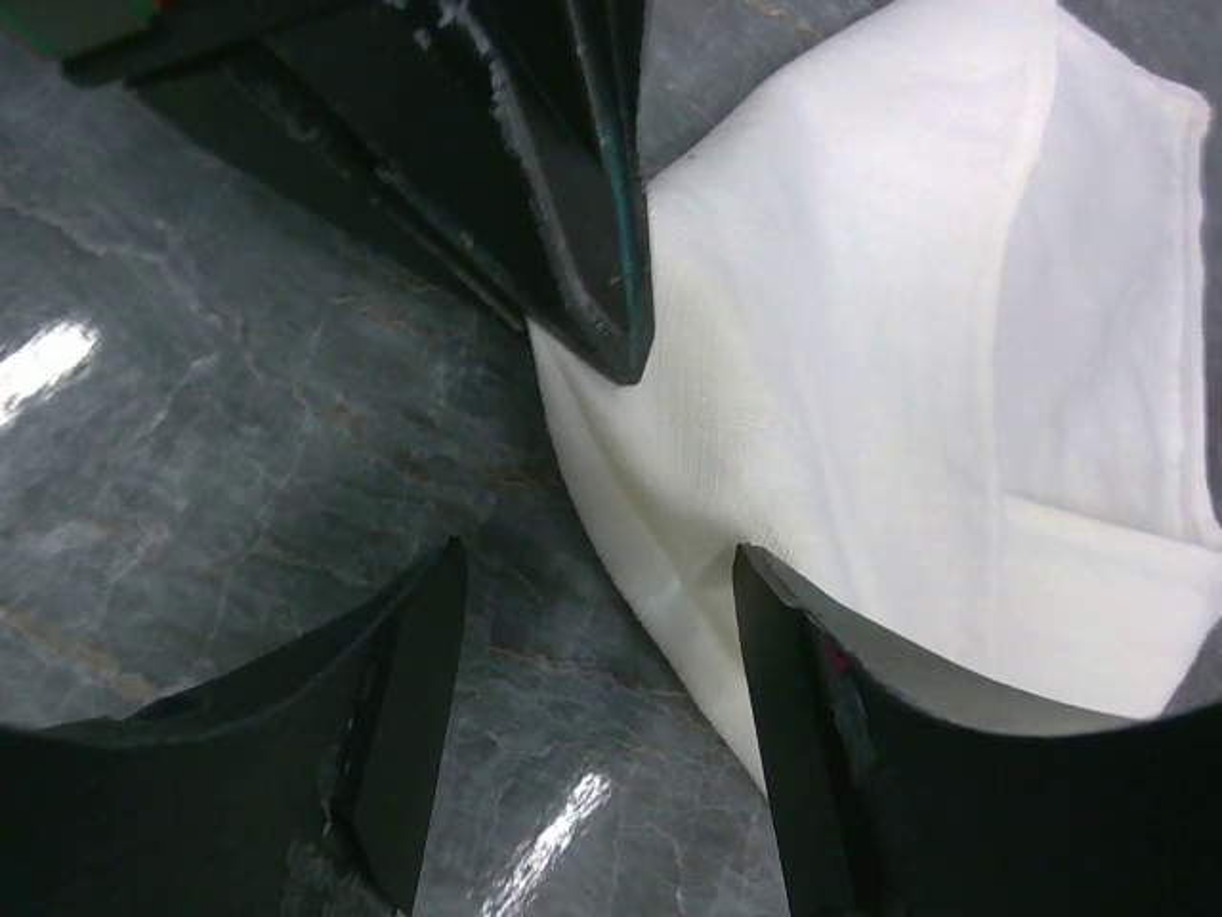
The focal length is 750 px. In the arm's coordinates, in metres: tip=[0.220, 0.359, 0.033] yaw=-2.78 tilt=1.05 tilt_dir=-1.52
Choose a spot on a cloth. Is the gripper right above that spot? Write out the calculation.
Cloth: at (923, 386)
Spot straight below the gripper: (557, 562)
Offset right in the image ≈ 0.110 m
Offset up in the image ≈ 0.048 m
Image right, in the arm's axes = (cos(yaw), sin(yaw)) = (cos(-2.78), sin(-2.78)) = (-0.935, -0.354)
Image up, in the arm's axes = (-sin(yaw), cos(yaw)) = (0.354, -0.935)
Move = offset right × image right + offset up × image up = 0.110 × (-0.935, -0.354) + 0.048 × (0.354, -0.935) = (-0.086, -0.084) m
Goal = tip + move = (0.220, 0.359) + (-0.086, -0.084) = (0.134, 0.275) m
Distance to move = √((-0.086)² + (-0.084)²) = 0.120 m
Lined up (within 0.02 m)? 0.120 ≥ 0.02, so no
